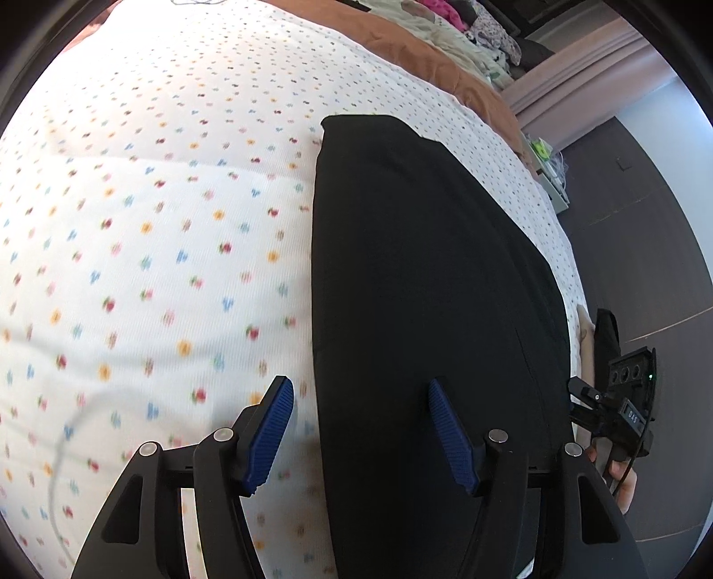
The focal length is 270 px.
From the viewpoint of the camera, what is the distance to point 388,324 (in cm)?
14.7

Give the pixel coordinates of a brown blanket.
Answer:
(445, 67)

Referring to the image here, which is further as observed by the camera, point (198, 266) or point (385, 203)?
point (385, 203)

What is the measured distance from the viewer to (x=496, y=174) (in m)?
0.466

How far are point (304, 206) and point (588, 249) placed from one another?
1.738 meters

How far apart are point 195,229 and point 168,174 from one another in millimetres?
56

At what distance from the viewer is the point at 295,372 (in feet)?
0.490

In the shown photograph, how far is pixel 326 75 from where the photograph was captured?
0.293 meters

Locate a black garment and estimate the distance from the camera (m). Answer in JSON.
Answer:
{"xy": [424, 290], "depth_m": 0.171}

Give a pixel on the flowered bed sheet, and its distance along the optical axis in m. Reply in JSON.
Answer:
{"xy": [156, 222], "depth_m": 0.128}

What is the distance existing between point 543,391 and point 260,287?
0.264m

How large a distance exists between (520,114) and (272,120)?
5.461ft

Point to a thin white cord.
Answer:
(54,477)

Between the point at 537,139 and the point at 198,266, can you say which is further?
the point at 537,139

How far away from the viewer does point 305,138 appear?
0.218m

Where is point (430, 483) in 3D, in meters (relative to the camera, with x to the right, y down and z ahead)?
(0.040, 0.096, 0.124)

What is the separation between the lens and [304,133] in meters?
0.220

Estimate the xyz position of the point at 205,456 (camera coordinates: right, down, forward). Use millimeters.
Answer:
(-42, 41, 60)

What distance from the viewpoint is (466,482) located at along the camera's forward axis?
0.065m

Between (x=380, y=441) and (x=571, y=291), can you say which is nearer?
(x=380, y=441)

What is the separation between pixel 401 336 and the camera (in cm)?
14.9
